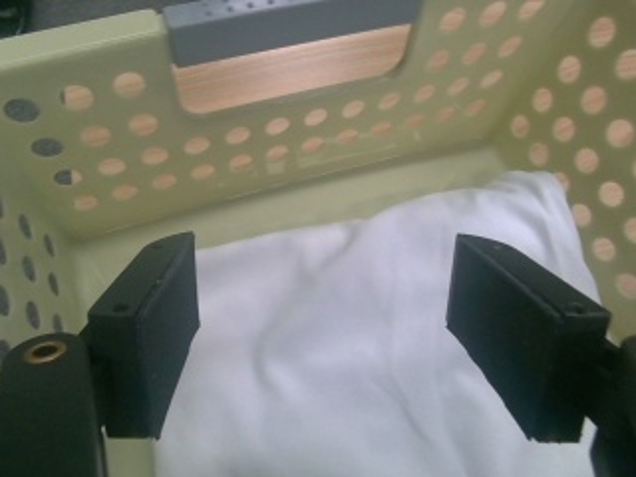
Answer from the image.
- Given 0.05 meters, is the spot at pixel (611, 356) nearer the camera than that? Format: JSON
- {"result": false}
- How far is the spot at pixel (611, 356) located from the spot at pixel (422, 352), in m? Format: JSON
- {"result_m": 0.075}
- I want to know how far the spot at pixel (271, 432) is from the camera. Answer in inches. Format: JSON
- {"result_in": 5.2}
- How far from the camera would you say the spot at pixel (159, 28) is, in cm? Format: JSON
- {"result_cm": 11.3}
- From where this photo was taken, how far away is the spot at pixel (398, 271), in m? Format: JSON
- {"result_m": 0.149}
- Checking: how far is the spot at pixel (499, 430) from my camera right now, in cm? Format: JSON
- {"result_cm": 13.8}
